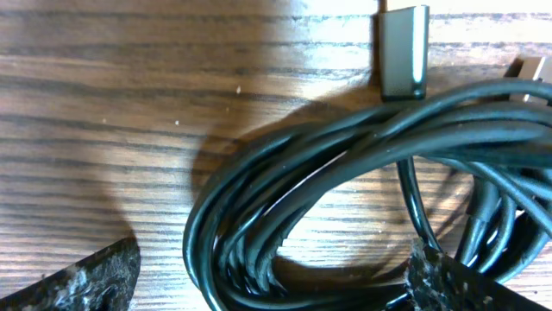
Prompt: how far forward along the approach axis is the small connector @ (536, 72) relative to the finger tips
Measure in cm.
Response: 0.8

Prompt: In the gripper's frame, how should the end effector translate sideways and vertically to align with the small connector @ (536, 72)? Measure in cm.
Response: right: 7.2, then up: 5.9

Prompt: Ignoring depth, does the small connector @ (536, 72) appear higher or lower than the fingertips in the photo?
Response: higher

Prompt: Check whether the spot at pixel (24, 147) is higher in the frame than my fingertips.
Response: yes

